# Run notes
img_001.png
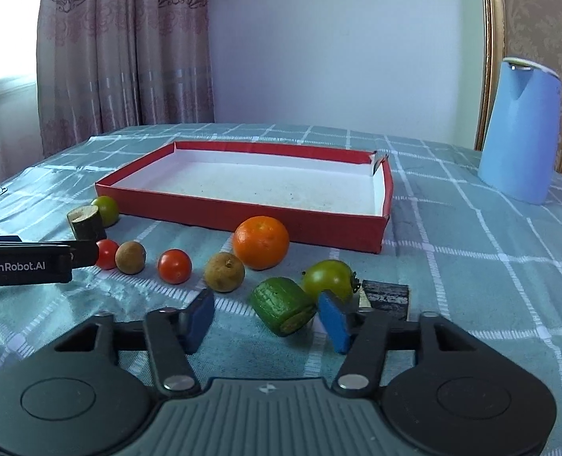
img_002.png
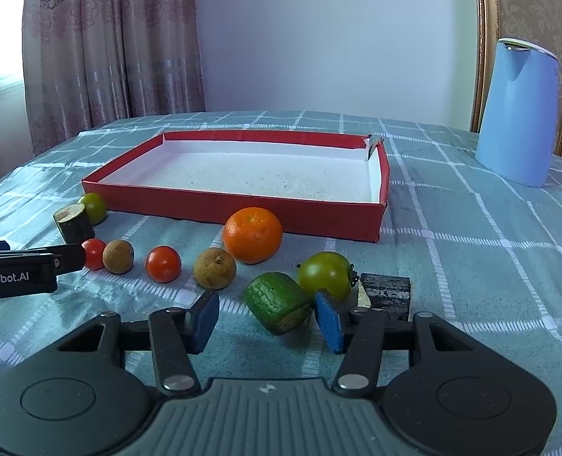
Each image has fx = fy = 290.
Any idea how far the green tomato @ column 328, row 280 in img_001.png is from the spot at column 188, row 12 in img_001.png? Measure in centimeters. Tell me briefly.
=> 147.2 cm
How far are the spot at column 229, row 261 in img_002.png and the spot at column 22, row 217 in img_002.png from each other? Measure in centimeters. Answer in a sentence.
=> It comes to 32.2 cm.
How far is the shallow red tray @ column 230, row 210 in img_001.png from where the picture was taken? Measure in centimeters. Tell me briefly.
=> 25.8 cm from the camera.
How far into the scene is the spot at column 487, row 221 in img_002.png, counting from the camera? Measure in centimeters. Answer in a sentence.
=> It's 26.7 cm away.
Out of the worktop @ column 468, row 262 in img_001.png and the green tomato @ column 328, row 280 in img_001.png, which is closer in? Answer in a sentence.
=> The green tomato is nearer the lens.
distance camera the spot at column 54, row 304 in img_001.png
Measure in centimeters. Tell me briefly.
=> 17.5 cm from the camera.
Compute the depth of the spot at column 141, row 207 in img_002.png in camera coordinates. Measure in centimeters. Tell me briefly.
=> Depth: 27.3 cm.
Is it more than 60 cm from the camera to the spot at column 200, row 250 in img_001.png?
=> No
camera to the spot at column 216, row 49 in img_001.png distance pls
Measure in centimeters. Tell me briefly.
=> About 124.4 cm from the camera.
